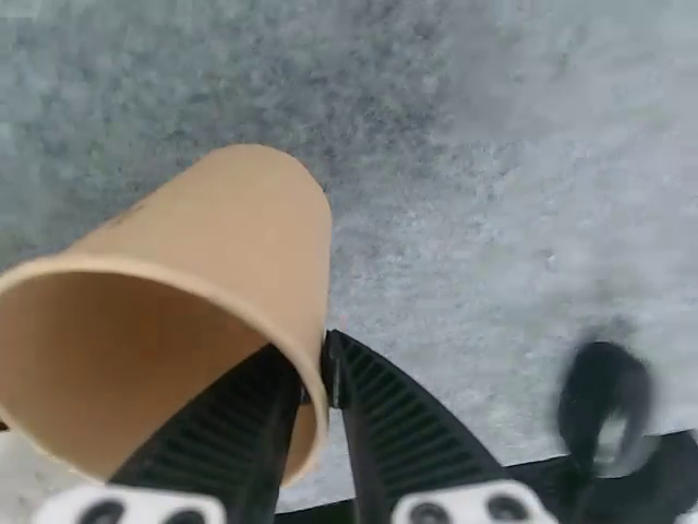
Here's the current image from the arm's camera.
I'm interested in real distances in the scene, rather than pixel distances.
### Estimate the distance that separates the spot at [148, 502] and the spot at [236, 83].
roughly 16.9 cm

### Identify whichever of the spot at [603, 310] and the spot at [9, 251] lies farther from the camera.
the spot at [603, 310]

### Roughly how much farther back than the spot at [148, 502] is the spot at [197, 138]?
roughly 12.9 cm

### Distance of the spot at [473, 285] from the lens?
roughly 25.5 cm

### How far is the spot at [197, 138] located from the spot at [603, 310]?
roughly 23.6 cm

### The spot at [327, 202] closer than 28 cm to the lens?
yes

